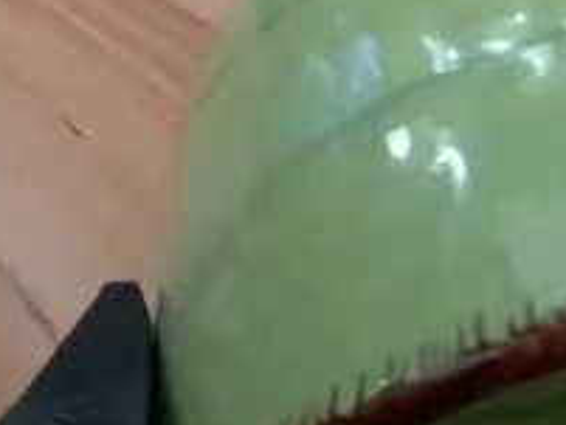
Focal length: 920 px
<question>how far away is the surface at <409, 116> from the camera in this shot
No need to be exact. Don't use digits.</question>
<answer>eight centimetres</answer>
<question>distance from camera to the surface at <111, 52>? No need to be exact. Don't use digits.</question>
<answer>twenty centimetres</answer>
<question>which one closer to camera, the surface at <325, 189> or the surface at <102, 164>?</question>
<answer>the surface at <325, 189></answer>
<question>need distance the surface at <271, 240> to the surface at <488, 91>
No need to be exact. Don't use digits.</question>
<answer>two centimetres</answer>
<question>What is the distance between the camera and the surface at <488, 91>? No need to be exact. Don't use digits.</question>
<answer>eight centimetres</answer>
<question>Compute the depth of the surface at <271, 240> in camera coordinates. No need to be exact. Don't use digits.</question>
<answer>eight centimetres</answer>
